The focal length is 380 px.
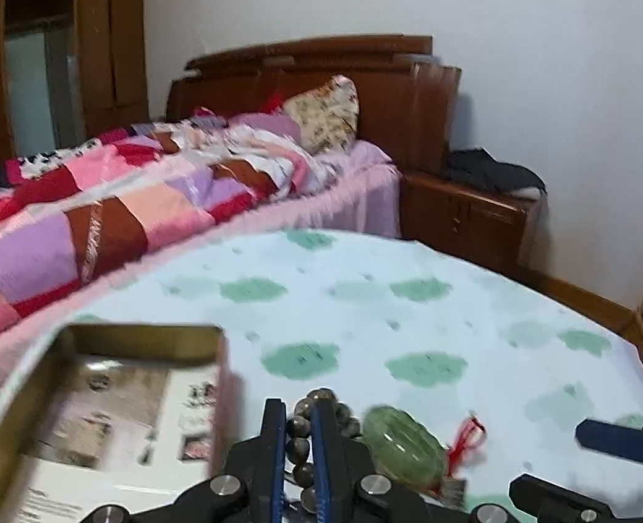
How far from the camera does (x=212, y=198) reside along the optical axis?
1021mm

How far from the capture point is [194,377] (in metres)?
0.283

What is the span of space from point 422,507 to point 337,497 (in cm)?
1.9

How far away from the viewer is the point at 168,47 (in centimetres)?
265.9

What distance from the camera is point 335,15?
5.748ft

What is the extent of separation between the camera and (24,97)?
8.462 ft

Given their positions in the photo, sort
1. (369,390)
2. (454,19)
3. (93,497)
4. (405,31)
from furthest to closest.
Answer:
(405,31) > (454,19) > (369,390) > (93,497)

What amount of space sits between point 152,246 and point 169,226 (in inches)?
2.84

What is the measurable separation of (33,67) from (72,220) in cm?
341.5

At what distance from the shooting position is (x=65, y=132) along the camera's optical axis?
110.54 inches

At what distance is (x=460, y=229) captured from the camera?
55.23 inches

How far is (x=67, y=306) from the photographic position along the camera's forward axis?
0.634m

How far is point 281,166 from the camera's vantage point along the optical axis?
1193 mm

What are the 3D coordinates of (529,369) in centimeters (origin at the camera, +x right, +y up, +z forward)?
(18.8, -8.9, 29.4)

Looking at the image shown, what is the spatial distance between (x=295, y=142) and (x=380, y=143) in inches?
15.38

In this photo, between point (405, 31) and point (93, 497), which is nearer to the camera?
point (93, 497)

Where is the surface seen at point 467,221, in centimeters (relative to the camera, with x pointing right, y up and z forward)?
(55.6, 16.4, 137.4)

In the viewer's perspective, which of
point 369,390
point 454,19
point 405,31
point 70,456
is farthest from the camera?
point 405,31

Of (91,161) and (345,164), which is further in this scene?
(345,164)

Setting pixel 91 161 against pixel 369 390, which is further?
pixel 91 161

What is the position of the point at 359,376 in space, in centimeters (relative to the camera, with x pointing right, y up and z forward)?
(3.1, -9.2, 29.7)

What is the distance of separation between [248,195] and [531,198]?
1.047m

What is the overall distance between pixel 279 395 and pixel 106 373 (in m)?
0.151
